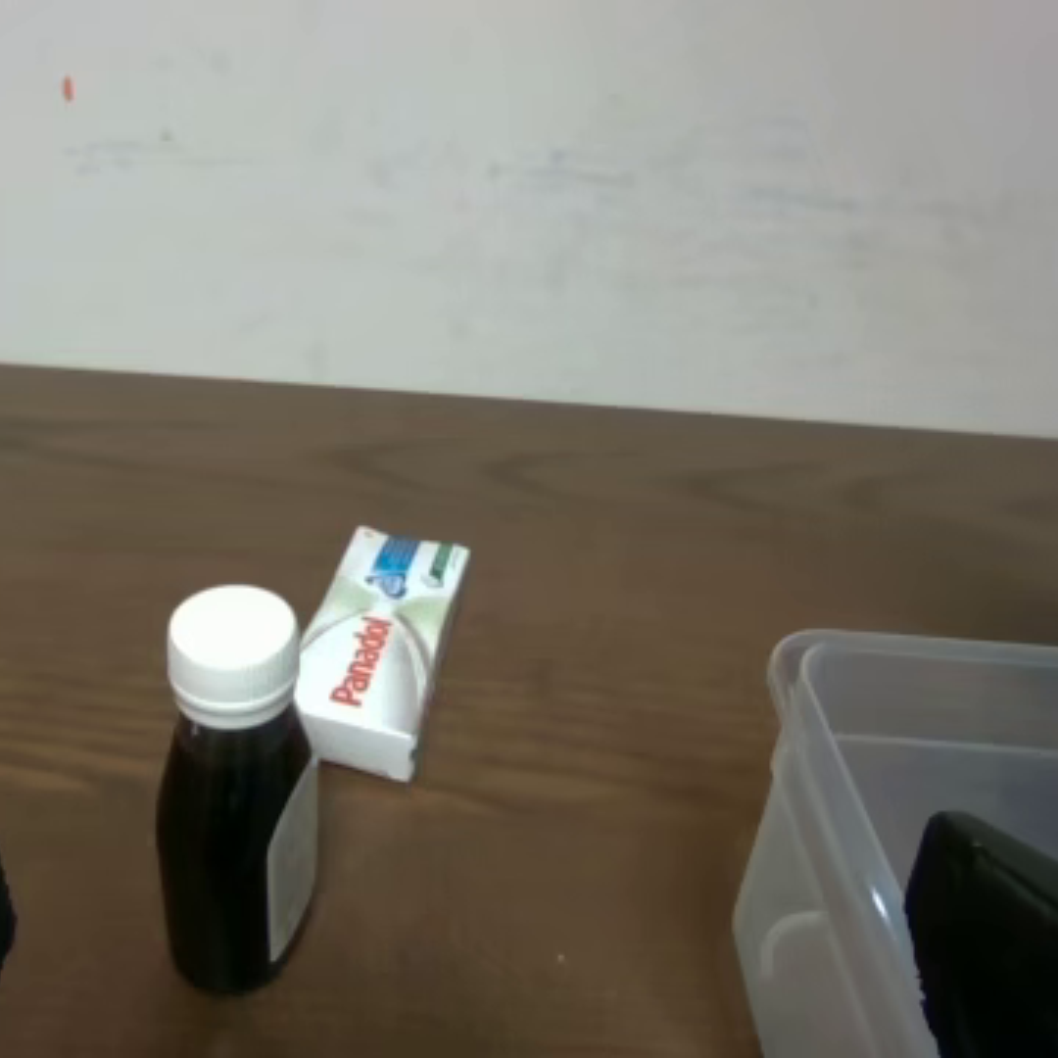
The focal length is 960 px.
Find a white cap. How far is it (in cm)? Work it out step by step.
Location: (236, 621)
Edge pixels: (233, 586), (233, 727)
Apparent span = 727 − 586 = 141 px
True span ≈ 3.4 cm
Depth = focal length × true span ÷ apparent span = 960 × 3.4 ÷ 141 = 23.1 cm
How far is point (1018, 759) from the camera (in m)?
0.263
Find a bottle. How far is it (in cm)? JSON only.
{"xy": [236, 809], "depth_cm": 22.4}
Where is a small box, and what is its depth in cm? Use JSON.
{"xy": [386, 612], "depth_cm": 36.7}
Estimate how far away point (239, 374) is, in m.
0.614
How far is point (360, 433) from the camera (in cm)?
56.6
